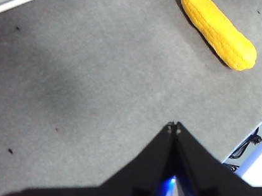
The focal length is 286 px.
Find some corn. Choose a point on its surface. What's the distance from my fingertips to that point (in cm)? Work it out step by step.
Where the fingertips would meet: pixel (176, 142), depth ≈ 12.3 cm
Corn: pixel (218, 29), depth ≈ 37.5 cm
Ahead = object depth - fingertip depth = 37.5 - 12.3 = 25.2 cm
Right of the fingertips ≈ 5.7 cm
Down from the fingertips ≈ -8.9 cm
Total distance = √(ahead² + right² + down²) = √(25.2² + 5.7² + (-8.9)²) = 27.3 cm
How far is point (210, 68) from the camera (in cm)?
38.7
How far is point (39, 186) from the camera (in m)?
0.263
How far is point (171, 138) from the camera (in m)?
0.111
